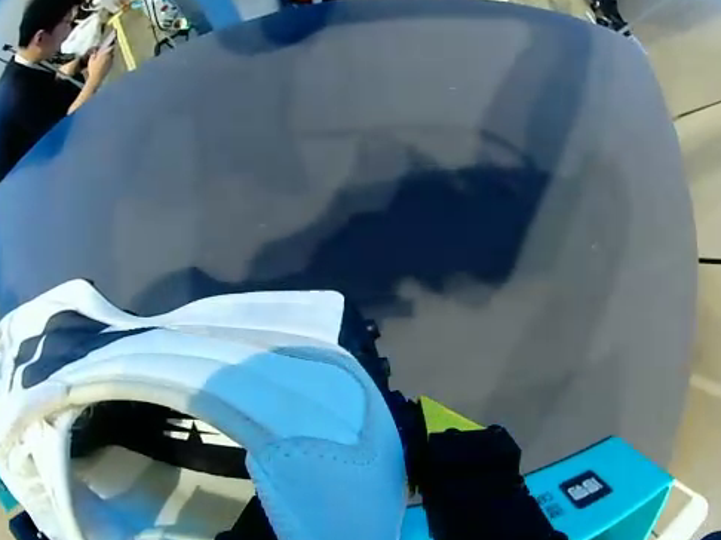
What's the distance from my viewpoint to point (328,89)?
Roughly 29.2 centimeters from the viewpoint.
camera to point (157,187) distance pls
The camera is 29.8 centimeters from point (157,187).
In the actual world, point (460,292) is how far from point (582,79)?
They're about 34.3 centimeters apart.
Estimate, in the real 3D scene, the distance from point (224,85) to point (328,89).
That's roughly 12.6 centimeters.
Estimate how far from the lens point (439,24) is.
The camera is 28.5 centimeters from point (439,24).
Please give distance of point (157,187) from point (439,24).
Somewhere around 38.1 centimeters.
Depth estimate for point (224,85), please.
I'd say 29.2 centimeters.
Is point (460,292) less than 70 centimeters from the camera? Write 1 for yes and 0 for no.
1
